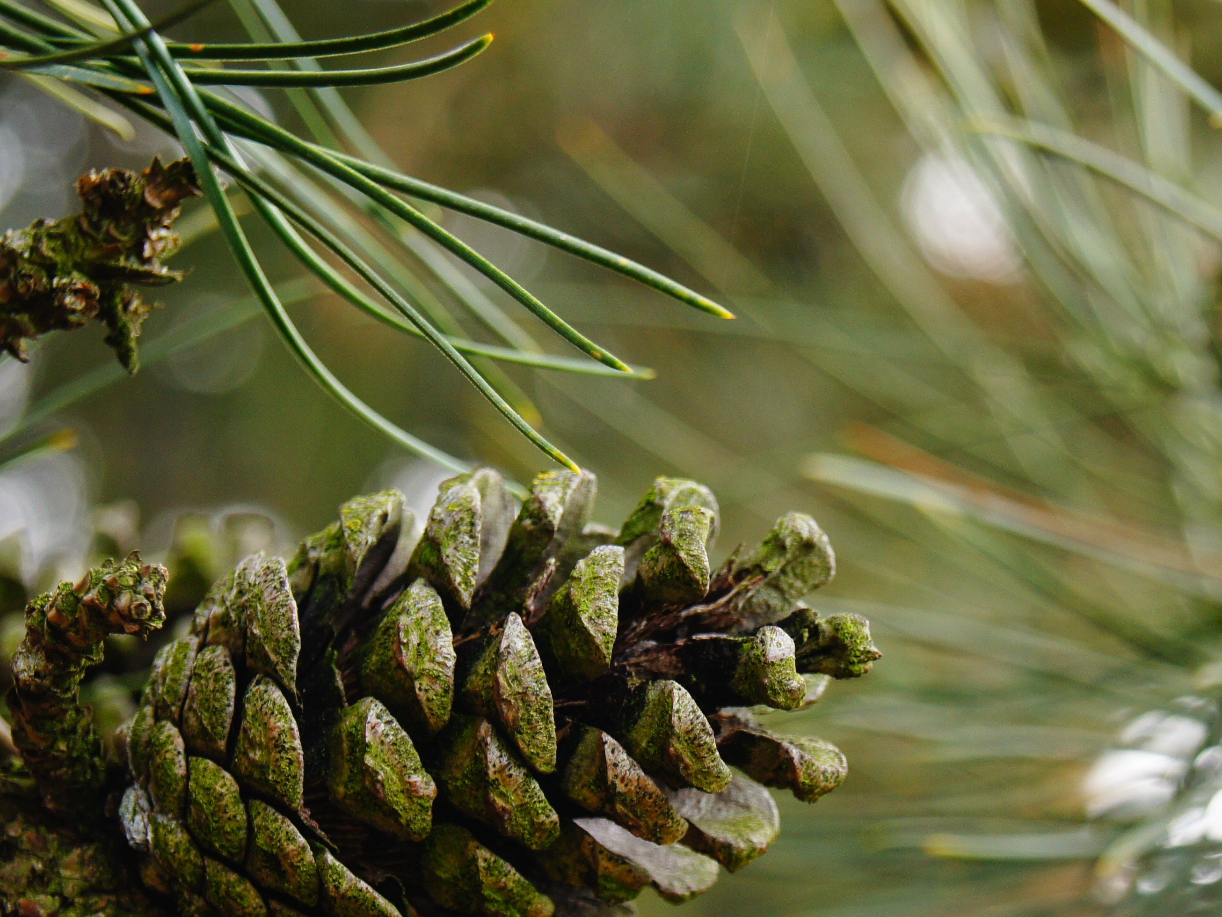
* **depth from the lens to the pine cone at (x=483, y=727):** 0.116 meters.
